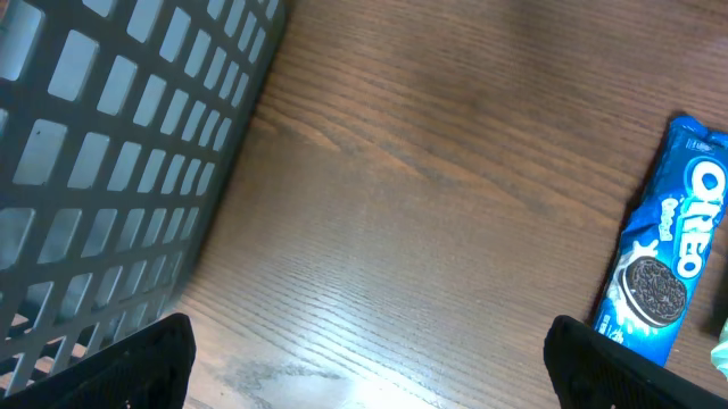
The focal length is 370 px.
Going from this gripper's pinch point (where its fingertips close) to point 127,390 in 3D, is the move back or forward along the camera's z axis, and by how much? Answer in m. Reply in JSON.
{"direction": "back", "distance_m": 0.020}

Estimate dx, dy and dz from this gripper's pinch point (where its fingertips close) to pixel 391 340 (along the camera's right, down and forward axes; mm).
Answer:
(21, 79, 211)

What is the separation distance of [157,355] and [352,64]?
0.285 m

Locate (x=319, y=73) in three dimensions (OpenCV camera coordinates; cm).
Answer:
(-4.2, -11.5, 32.3)

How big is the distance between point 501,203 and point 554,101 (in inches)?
3.68

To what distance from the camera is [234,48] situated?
26.3 cm

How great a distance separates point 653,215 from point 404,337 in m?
0.209

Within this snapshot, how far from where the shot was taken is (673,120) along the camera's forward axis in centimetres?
28.0

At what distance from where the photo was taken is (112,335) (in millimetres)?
249

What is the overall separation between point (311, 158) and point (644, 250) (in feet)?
0.871

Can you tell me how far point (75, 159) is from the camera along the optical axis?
173 mm

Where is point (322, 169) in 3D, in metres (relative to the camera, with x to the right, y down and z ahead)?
(-0.039, -0.030, 0.319)

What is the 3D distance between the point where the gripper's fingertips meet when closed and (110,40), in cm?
17.6

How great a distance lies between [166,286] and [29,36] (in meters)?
0.207

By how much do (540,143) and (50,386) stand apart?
316mm

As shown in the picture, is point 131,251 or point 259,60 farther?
point 259,60

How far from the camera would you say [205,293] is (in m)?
0.328

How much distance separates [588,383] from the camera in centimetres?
7.9

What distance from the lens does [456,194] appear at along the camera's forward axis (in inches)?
12.00

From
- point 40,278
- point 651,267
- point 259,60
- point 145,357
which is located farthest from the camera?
point 259,60

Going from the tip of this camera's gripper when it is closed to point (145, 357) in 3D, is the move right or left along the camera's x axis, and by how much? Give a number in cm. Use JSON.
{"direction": "left", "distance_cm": 4.7}

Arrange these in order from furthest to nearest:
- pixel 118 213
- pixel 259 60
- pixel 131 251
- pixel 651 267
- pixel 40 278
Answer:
pixel 259 60
pixel 651 267
pixel 131 251
pixel 118 213
pixel 40 278

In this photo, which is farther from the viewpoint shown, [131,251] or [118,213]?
[131,251]

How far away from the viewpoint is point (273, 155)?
325mm

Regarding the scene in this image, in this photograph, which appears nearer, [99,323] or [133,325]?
[99,323]

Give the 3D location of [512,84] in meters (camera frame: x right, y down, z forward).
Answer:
(0.119, -0.099, 0.302)

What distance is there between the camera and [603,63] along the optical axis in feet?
0.964
